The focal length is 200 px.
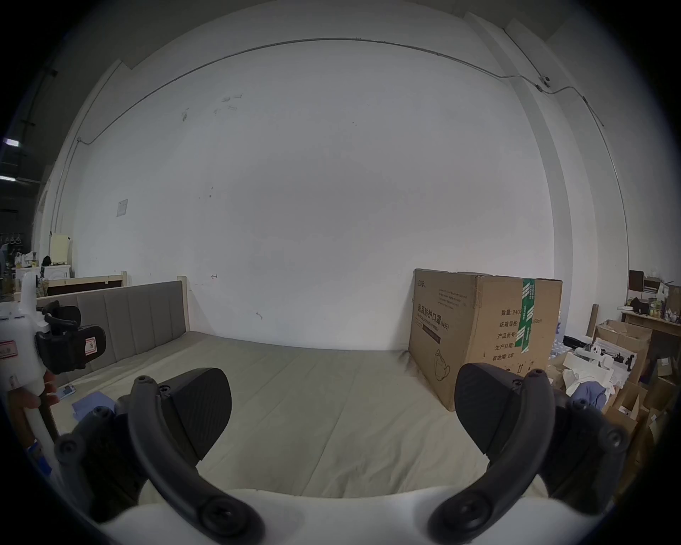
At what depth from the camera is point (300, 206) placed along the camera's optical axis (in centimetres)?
113.1

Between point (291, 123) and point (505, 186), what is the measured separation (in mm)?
1593

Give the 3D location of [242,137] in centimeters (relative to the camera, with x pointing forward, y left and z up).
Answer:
(111.6, 69.0, 96.1)

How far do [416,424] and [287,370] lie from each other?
602 mm

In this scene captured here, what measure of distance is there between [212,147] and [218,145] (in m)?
0.055

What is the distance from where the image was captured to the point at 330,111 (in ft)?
3.603

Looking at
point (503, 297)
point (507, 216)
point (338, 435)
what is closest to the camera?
point (338, 435)

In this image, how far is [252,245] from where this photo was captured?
1.148m

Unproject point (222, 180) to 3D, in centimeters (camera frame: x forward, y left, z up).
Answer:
(113.1, 79.5, 62.8)

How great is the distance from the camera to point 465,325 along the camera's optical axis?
570 millimetres

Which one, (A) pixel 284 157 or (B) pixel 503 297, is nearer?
(B) pixel 503 297

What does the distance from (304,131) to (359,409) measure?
1.524 meters

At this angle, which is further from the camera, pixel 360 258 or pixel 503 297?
pixel 360 258

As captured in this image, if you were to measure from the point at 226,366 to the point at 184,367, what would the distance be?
8.41 inches

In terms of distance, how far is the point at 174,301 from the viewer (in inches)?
40.30

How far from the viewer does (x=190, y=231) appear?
1.146 m

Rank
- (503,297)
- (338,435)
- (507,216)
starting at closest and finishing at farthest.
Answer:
1. (338,435)
2. (503,297)
3. (507,216)

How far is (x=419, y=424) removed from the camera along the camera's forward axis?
19.79 inches

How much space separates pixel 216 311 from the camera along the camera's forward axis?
3.830ft

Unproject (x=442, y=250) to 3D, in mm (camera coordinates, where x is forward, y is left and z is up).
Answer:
(1121, -619, 138)

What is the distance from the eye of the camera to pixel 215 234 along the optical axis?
1.148 metres

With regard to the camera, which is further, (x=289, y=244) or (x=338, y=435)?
(x=289, y=244)

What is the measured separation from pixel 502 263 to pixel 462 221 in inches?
17.12
